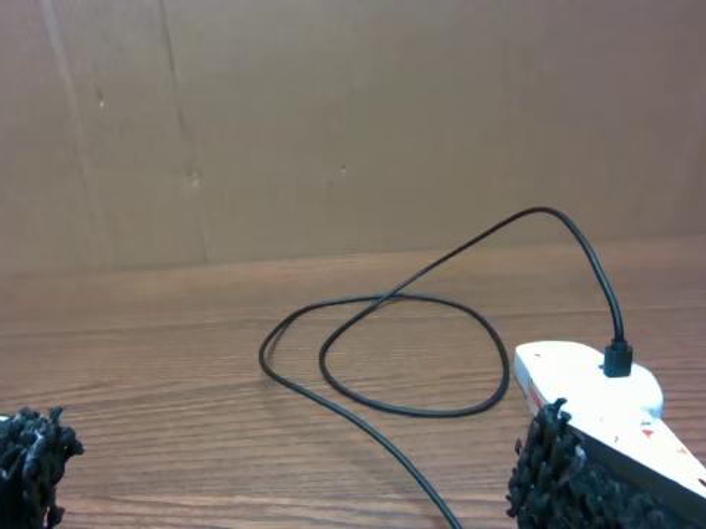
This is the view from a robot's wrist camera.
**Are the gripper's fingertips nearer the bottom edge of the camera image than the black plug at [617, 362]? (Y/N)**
Y

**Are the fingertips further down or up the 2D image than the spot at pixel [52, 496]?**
up

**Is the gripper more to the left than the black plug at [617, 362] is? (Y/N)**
Y

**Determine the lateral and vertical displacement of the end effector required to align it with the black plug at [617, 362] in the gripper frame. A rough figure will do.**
right 20 centimetres, down 10 centimetres

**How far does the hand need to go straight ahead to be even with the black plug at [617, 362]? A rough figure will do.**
17 centimetres

